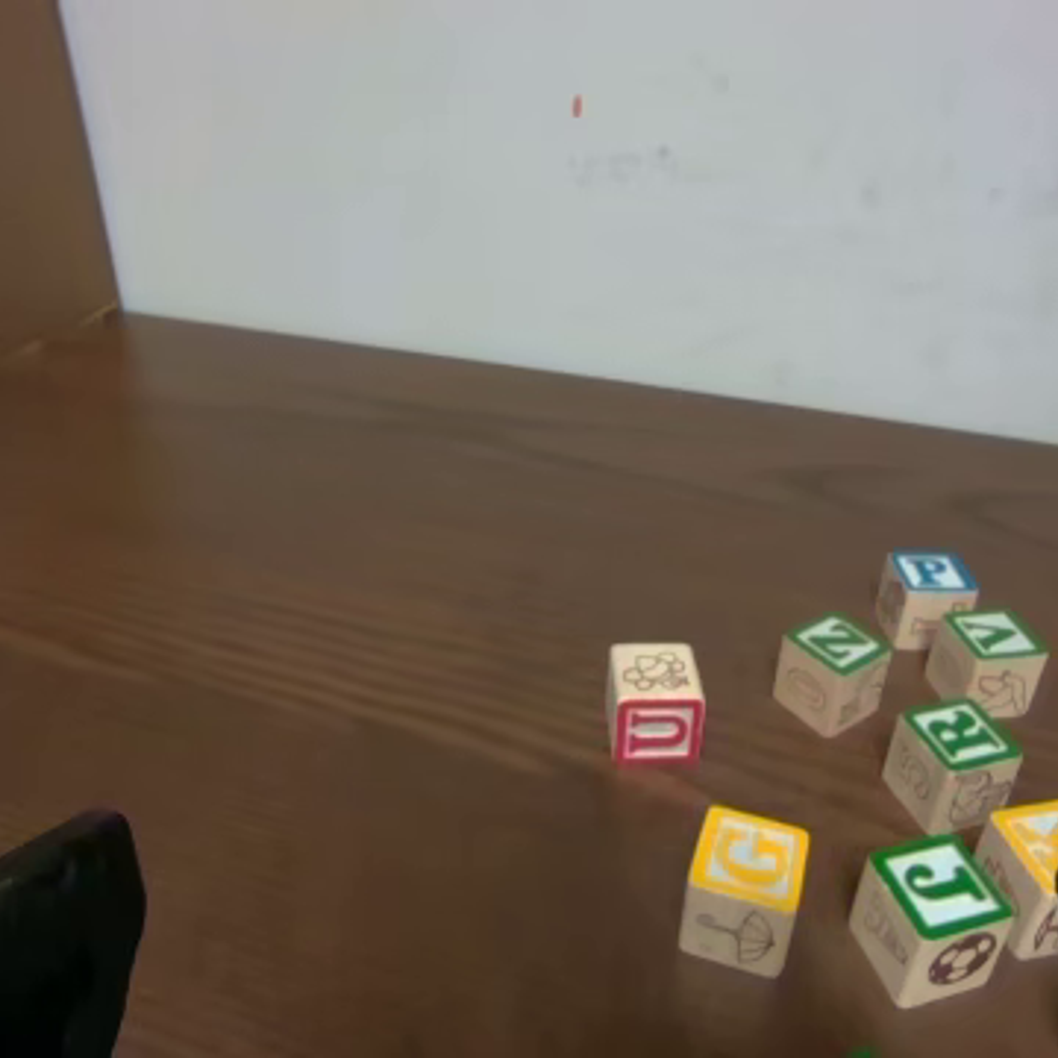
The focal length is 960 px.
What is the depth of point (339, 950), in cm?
26.9
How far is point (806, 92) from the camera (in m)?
0.529
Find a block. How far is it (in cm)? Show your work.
Pixel: (753, 850)
Edge pixels: (725, 962), (763, 817)
Size in pixels = √((763 - 725)² + (962 - 817)²) = 150 px
Physical size ≈ 4.1 cm
Distance = focal length × physical size / size in pixels = 960 × 4.1 / 150 = 26.2 cm
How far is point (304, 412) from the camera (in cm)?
57.6
